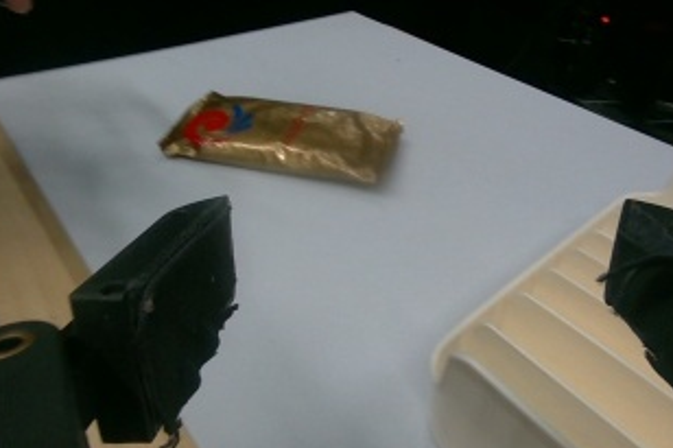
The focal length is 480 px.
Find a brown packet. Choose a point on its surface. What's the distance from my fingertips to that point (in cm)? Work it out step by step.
Where the fingertips would meet: at (410, 230), depth ≈ 11.2 cm
Brown packet: at (324, 143), depth ≈ 39.6 cm
Ahead = object depth − fingertip depth = 39.6 − 11.2 = 28.4 cm
Right of the fingertips ≈ -4.9 cm
Down from the fingertips ≈ -5.6 cm
Straight-line distance = √(ahead² + right² + down²) = √(28.4² + (-4.9)² + (-5.6)²) = 29.4 cm
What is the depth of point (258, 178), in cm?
39.0
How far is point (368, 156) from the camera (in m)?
0.391
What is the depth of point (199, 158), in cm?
39.9
